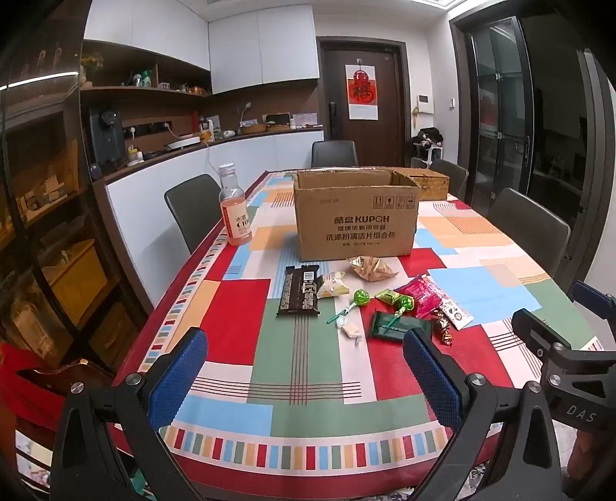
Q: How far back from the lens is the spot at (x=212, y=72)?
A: The spot at (x=212, y=72) has a depth from the camera of 1.59 m.
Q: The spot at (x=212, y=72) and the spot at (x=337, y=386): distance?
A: A string stretched from the spot at (x=212, y=72) to the spot at (x=337, y=386) would measure 2.54 m.
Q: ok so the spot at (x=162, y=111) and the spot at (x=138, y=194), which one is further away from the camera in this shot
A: Of the spot at (x=162, y=111) and the spot at (x=138, y=194), the more distant from the viewpoint is the spot at (x=162, y=111).
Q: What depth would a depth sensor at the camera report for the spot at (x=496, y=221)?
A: From the lens, the spot at (x=496, y=221) is about 0.65 m away.
